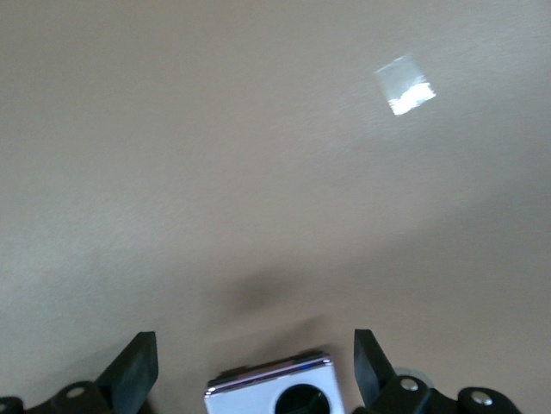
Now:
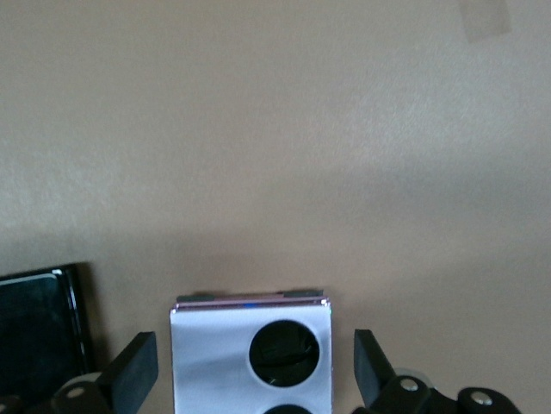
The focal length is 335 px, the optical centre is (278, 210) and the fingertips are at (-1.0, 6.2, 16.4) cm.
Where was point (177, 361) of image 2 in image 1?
out of view
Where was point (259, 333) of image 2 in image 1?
[278, 399]
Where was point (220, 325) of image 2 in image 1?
[246, 400]
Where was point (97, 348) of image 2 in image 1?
out of view
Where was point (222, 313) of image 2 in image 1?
[246, 390]
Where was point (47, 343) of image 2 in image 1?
out of view
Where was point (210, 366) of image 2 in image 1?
out of view
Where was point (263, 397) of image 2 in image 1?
out of view
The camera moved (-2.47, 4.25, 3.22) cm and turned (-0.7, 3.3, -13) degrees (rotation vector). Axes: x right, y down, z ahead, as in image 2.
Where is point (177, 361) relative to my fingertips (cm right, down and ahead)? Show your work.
Match in image 1: out of view, so can't triangulate
Estimated depth ≈ 14.9 cm
Right of the camera = (x − centre x) × depth ÷ focal length = (177 − 278) × 14.9 ÷ 335 = -4.5 cm
Down from the camera = (y − centre y) × depth ÷ focal length = (361 − 210) × 14.9 ÷ 335 = 6.7 cm
Offset = (right, down, depth) − fingertips = (-4.5, 6.7, 14.9) − (-1.0, 6.2, 16.4) = (-3.5, 0.5, -1.5) cm
Between the fingers? maybe
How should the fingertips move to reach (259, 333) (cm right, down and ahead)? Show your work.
Match in image 1: (278, 399)
Lens distortion: small
Without the rotation = (278, 399) rotated by (0.7, -3.3, 13) degrees = (217, 388)
Parallax in y = 388 − 333 = 55 px
Pixels from centre = 388 − 210 = 178 px
Depth = (focal length × move down − pixels from centre × move ahead) ÷ parallax = (335 × 4.25 − 178 × 3.22) ÷ 55 = (1423.75 − 573.16) ÷ 55 = 850.59 ÷ 55 = 15.5 cm
Right of the camera = (x − centre x) × depth ÷ focal length = (259 − 278) × 15.5 ÷ 335 = -0.9 cm
Down from the camera = (y − centre y) × depth ÷ focal length = (333 − 210) × 15.5 ÷ 335 = 5.7 cm
Offset = (right, down, depth) − fingertips = (-0.9, 5.7, 15.5) − (-1.0, 6.2, 16.4) = (0.1, -0.5, -0.9) cm
Between the fingers? yes
